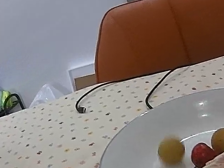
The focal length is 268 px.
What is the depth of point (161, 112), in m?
0.30
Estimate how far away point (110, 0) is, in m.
1.55
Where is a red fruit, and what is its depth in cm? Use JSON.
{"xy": [202, 154], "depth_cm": 23.1}
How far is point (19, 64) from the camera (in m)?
1.79
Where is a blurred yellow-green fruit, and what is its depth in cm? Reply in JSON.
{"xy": [171, 151], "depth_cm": 24.9}
